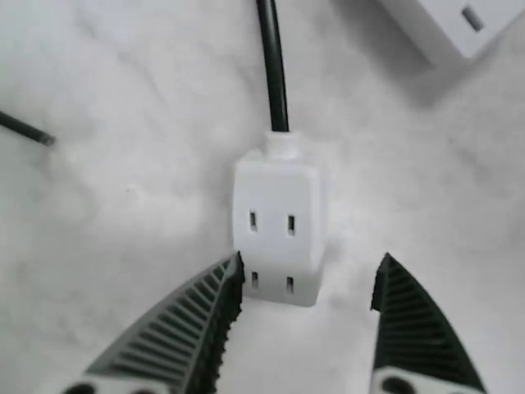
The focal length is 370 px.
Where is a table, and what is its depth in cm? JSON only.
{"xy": [98, 213], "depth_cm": 12.2}
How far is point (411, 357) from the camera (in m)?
0.085
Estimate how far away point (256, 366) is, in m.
0.150
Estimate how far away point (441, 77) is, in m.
0.103
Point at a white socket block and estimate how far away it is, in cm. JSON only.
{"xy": [277, 214], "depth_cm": 10.9}
